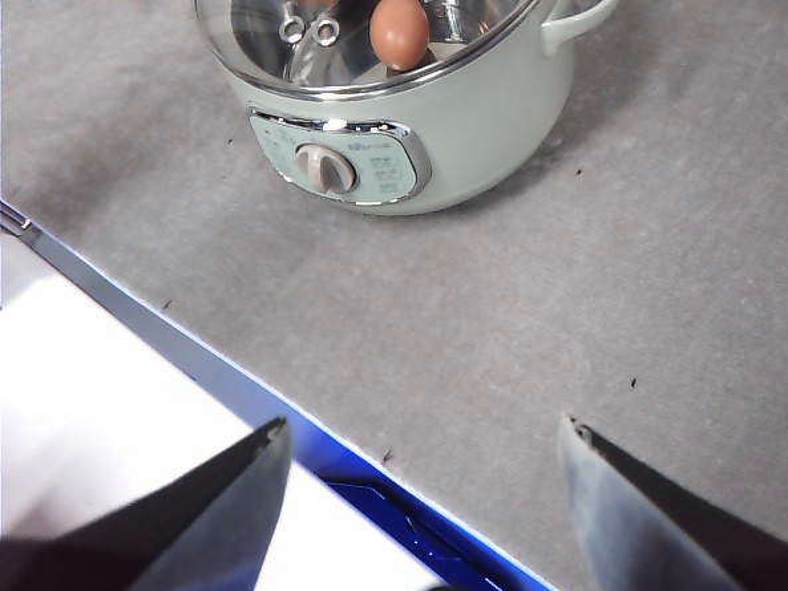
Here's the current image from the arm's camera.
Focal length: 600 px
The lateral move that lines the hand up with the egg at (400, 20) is 2.3 centimeters to the left.
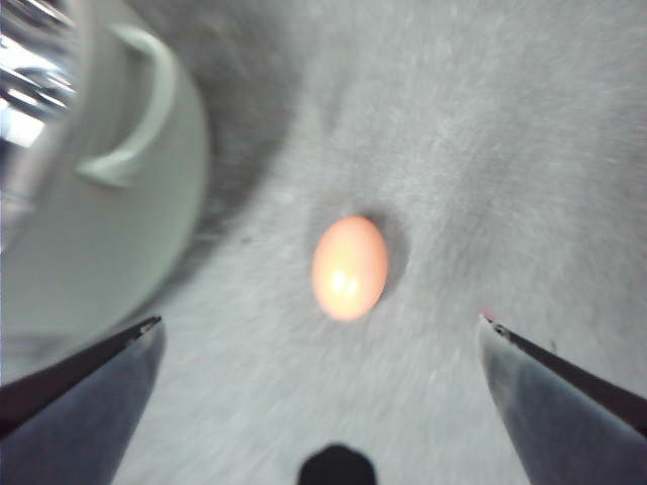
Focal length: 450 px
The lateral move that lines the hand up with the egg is 1.1 centimeters to the right.
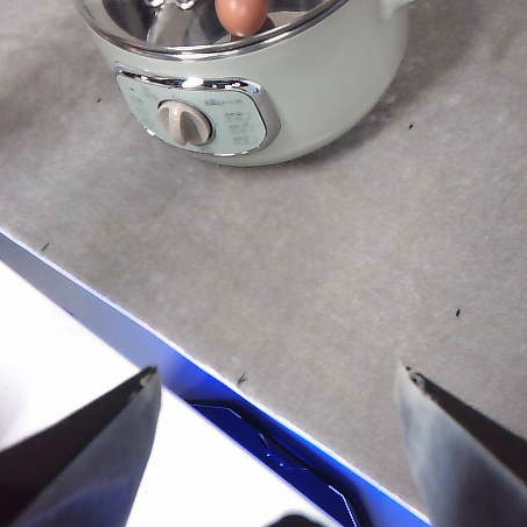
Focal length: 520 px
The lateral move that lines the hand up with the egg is 3.8 centimeters to the left.
